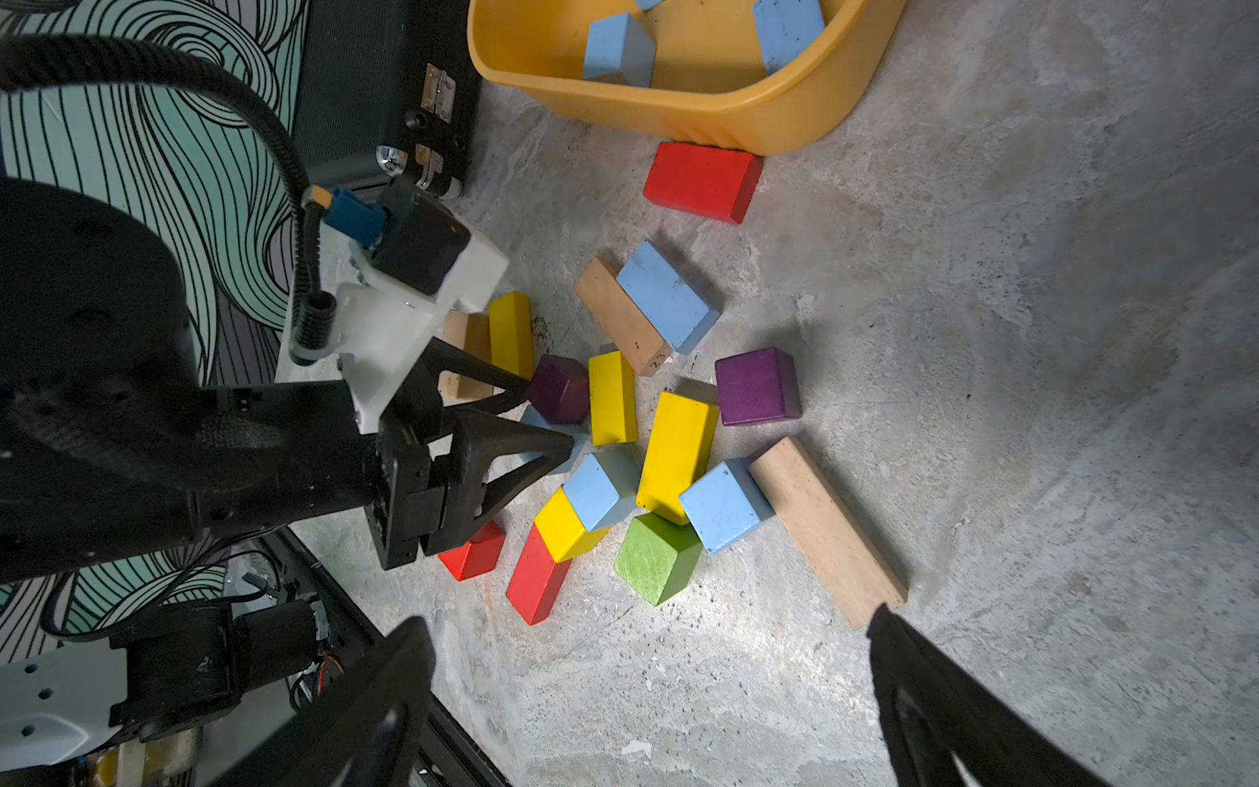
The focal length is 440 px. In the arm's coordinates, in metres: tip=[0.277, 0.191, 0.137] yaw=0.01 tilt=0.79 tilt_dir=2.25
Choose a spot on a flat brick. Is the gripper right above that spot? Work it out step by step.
Flat brick: at (668, 297)
Spot straight below the gripper: (789, 543)
Error right in the picture ~ -0.060 m
Error up in the picture ~ 0.115 m
Picture right, in the arm's axes = (cos(yaw), sin(yaw)) = (cos(0.01), sin(0.01)) = (1.000, 0.010)
Picture up, in the arm's axes = (-sin(yaw), cos(yaw)) = (-0.010, 1.000)
Move = error right * picture right + error up * picture up = -0.060 * (1.000, 0.010) + 0.115 * (-0.010, 1.000) = (-0.061, 0.114) m
Target = tip + move = (0.277, 0.191) + (-0.061, 0.114) = (0.216, 0.305) m
Distance to move = sqrt((-0.061)**2 + 0.114**2) = 0.129 m
Lined up (within 0.02 m)? 0.129 >= 0.02, so no
